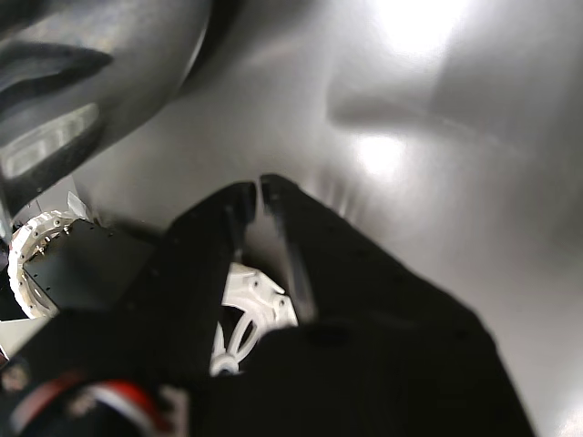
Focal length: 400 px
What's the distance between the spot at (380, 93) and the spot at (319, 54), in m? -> That's roughly 0.025 m.
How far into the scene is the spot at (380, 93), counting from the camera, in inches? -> Close to 4.6 in.
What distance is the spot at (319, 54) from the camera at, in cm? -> About 12.2 cm.
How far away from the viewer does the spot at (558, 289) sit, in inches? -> 4.3 in.
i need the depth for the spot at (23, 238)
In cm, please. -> Its depth is about 28.9 cm.
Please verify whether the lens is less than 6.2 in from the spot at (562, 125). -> Yep
